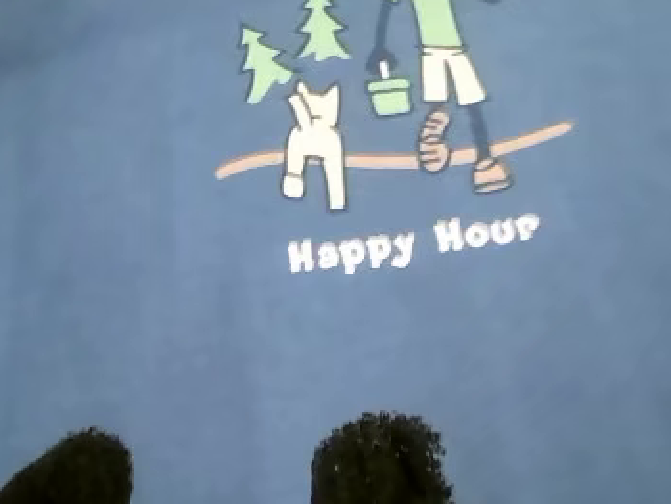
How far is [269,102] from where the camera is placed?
0.760 ft

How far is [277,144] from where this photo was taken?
227mm

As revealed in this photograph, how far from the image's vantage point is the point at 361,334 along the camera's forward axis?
0.209 m

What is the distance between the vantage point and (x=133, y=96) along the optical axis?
0.231m

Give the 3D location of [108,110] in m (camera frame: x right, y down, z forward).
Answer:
(-0.082, -0.052, 0.229)

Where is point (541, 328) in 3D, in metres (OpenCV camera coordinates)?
(0.064, 0.024, 0.211)

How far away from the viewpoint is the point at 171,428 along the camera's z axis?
0.199 m

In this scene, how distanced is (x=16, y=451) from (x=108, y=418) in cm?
2.9

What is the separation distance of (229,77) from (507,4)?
10.6 cm

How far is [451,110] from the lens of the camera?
232 mm

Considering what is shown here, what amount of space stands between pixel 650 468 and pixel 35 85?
9.35 inches

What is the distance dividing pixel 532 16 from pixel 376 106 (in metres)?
0.067

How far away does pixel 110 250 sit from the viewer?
215mm

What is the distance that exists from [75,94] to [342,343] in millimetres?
132

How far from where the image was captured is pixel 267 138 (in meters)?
0.228

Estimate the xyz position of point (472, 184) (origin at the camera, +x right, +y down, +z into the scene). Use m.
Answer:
(0.046, -0.023, 0.224)

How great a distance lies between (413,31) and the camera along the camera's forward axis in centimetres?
24.0

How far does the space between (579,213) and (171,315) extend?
13.8 centimetres
